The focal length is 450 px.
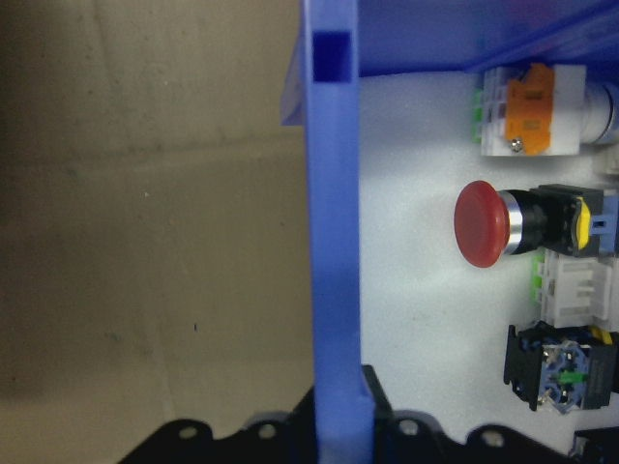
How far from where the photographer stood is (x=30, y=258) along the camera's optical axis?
1.029 ft

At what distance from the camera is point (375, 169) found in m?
0.28

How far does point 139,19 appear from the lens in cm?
28.4

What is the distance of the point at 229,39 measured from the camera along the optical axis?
0.29 meters

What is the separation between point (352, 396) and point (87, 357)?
0.960 feet

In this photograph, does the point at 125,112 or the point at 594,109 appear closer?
the point at 594,109

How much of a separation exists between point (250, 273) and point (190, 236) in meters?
0.05

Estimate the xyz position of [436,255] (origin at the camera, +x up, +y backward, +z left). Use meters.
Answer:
(-0.016, -0.293, -0.081)

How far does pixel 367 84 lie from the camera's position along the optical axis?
0.27m

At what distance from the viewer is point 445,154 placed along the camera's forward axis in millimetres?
278

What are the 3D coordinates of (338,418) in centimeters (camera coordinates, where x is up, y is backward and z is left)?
(-4.6, -10.9, -0.6)

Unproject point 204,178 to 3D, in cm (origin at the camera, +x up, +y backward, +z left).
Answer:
(3.7, -31.1, 7.6)

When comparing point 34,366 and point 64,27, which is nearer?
point 64,27

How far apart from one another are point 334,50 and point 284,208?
228 millimetres

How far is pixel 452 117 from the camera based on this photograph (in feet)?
0.90

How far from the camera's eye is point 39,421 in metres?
0.34

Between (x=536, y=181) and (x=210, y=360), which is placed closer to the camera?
(x=536, y=181)

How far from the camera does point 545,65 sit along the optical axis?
0.24 metres

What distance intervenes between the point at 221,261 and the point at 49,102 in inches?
6.02

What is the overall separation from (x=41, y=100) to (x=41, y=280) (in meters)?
0.12

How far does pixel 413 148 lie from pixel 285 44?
0.11 metres
